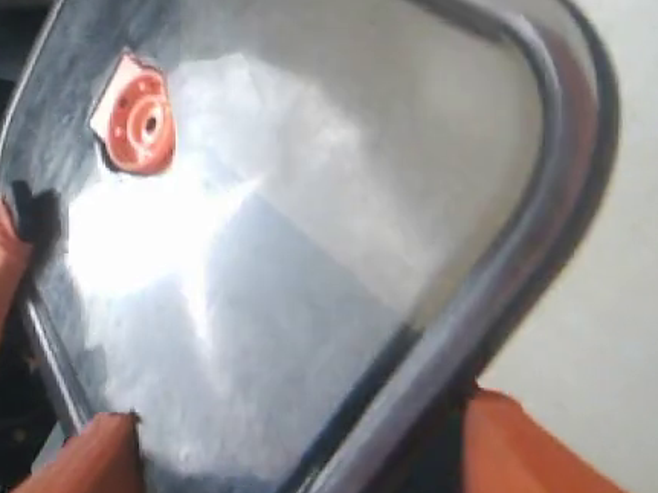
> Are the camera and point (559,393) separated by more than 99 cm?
No.
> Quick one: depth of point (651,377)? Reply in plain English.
Along the camera's viewing axis, point (651,377) is 34.8 cm out.
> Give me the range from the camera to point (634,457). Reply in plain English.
In camera coordinates, point (634,457) has a depth of 36.4 cm.
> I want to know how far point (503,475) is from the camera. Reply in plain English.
The depth of point (503,475) is 10.1 cm.
